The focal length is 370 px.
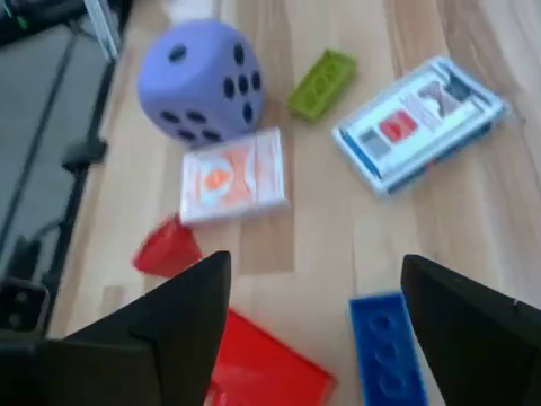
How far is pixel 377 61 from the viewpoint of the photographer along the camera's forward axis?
311mm

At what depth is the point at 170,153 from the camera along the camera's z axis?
0.361 meters

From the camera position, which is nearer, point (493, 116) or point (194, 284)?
point (194, 284)

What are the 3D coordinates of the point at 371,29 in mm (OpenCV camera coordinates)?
(92, -157, 328)

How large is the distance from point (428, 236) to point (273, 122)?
6.50 inches

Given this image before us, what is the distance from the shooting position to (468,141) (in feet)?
0.808

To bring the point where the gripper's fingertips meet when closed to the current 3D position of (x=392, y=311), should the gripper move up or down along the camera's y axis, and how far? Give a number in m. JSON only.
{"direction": "down", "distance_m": 0.044}

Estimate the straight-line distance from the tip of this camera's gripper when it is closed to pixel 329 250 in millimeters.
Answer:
155

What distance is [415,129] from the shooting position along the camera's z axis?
0.252 m

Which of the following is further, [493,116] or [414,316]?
[493,116]

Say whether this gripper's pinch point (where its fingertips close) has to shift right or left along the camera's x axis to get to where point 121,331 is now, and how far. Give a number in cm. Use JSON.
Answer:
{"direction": "left", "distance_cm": 3.9}

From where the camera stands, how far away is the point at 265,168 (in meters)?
0.288

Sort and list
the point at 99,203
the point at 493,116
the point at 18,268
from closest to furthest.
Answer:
the point at 493,116
the point at 18,268
the point at 99,203

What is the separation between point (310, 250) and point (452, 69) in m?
0.167

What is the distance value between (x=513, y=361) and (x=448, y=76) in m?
0.246

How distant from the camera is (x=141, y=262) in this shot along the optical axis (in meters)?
0.263

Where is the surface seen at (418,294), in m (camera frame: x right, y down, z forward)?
(0.038, 0.024, 0.093)

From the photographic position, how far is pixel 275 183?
279 millimetres

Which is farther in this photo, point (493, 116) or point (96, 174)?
point (96, 174)

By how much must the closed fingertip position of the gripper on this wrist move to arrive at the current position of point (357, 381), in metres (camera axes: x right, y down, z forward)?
(0.039, 0.090, 0.112)

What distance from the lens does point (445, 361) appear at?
0.267ft

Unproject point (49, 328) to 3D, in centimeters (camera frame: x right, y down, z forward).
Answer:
(-19.7, 11.2, 33.0)

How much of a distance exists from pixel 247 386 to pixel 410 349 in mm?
96

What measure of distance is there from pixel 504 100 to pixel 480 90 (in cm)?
2.6

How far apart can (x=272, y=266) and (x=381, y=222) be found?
85mm

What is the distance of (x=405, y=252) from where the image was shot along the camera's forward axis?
240 millimetres

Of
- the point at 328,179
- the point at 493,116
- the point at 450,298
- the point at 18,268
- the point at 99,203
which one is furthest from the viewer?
the point at 99,203
